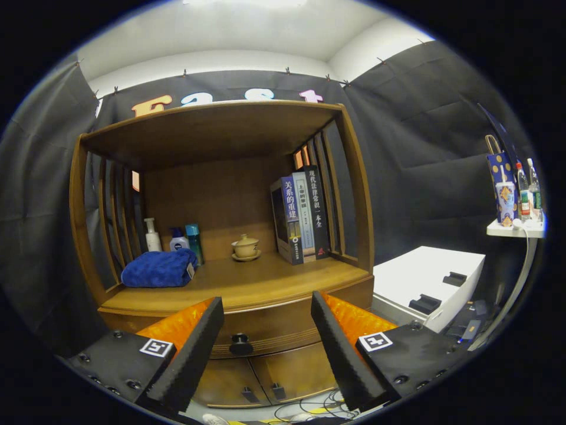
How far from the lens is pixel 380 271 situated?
0.718 metres

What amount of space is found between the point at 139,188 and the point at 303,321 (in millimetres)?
739

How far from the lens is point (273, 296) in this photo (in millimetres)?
342

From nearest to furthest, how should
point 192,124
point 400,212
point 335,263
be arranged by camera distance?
point 192,124
point 335,263
point 400,212

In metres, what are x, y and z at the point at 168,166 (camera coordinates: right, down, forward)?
(-0.437, -0.212, 0.633)

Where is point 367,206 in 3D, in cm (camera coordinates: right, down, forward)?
(19.0, -1.7, 40.6)

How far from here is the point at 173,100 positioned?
2.705 ft

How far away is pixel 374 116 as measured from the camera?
1306 mm

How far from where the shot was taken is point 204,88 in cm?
88.9

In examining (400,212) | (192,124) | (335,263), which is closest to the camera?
(192,124)

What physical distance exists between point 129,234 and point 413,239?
5.629 ft

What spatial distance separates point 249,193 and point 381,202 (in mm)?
1050

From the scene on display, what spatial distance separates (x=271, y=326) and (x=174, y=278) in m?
0.260

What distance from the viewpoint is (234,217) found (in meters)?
0.714

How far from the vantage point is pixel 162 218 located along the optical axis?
25.06 inches

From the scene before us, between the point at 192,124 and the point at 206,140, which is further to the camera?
the point at 206,140

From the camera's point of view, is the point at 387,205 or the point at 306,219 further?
the point at 387,205

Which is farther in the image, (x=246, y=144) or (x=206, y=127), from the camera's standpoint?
(x=246, y=144)

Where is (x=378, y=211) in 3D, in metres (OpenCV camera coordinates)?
(0.713, -0.019, 1.314)

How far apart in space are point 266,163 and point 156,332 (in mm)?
759

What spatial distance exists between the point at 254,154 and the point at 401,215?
1231 mm

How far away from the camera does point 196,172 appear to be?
0.685 metres

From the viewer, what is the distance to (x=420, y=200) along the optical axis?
1.187 m
